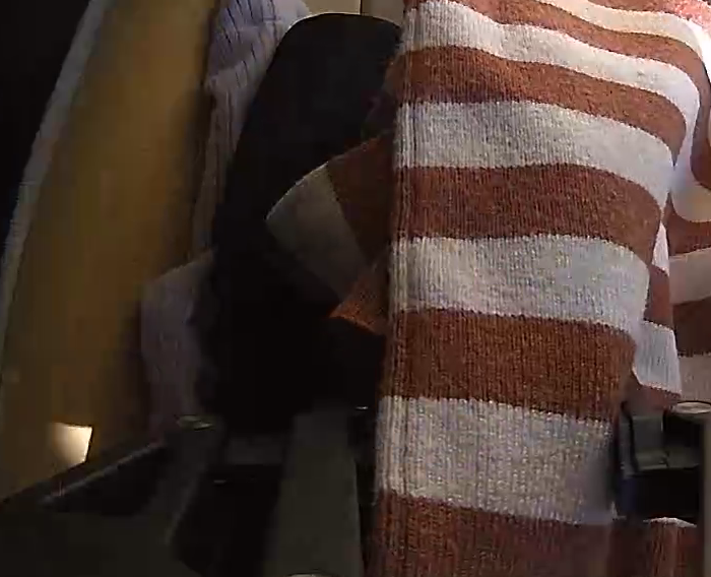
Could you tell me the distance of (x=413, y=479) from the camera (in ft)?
0.334

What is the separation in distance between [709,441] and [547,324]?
0.031 m

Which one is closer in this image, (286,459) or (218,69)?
(286,459)

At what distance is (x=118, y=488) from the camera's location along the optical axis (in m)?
0.091

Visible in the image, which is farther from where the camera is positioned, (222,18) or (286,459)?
(222,18)

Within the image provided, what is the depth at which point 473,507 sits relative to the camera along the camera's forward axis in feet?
0.332

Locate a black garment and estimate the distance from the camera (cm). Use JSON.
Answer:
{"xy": [279, 105], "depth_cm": 21.6}

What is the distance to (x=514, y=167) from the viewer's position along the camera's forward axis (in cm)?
12.1

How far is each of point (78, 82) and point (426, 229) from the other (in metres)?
0.153

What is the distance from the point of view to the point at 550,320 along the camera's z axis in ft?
0.363

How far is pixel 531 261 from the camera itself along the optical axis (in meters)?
0.115

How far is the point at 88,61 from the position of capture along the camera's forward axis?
22.3 centimetres

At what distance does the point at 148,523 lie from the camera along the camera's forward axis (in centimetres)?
7.8

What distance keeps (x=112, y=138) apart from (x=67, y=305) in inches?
2.05

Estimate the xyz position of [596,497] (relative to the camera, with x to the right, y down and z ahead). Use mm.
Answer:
(34, 31, 104)

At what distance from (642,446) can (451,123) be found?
61 millimetres

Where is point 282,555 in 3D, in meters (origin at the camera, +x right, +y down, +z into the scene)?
(-0.008, 0.027, 0.075)

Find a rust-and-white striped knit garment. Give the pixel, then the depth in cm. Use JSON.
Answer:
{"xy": [523, 232], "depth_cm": 11.7}
